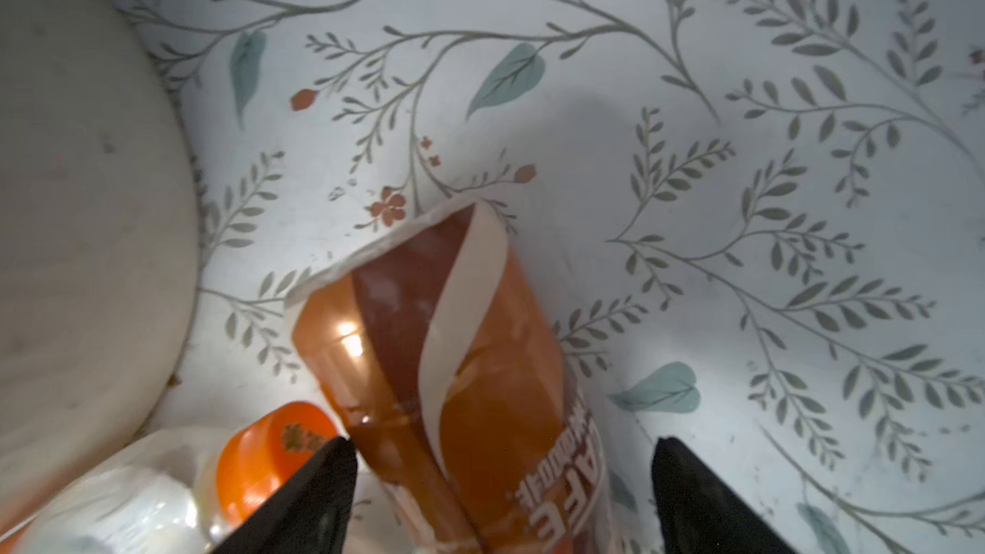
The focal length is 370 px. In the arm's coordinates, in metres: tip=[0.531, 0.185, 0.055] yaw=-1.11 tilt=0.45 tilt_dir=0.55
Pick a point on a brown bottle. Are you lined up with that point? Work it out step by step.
Brown bottle: at (453, 382)
Going straight down, the gripper lands at: (501, 458)
Offset right in the picture ≈ -0.008 m
Offset up in the picture ≈ 0.026 m
Picture right, in the arm's axes = (cos(yaw), sin(yaw)) = (cos(-1.11), sin(-1.11)) = (0.445, -0.896)
Picture up, in the arm's axes = (-sin(yaw), cos(yaw)) = (0.896, 0.445)
Move = offset right × picture right + offset up × picture up = -0.008 × (0.445, -0.896) + 0.026 × (0.896, 0.445) = (0.020, 0.019) m
New position = tip + move = (0.531, 0.185) + (0.020, 0.019) = (0.551, 0.204) m
Distance to move = √(0.020² + 0.019²) = 0.028 m
Lined up (within 0.02 m)? 0.028 ≥ 0.02, so no
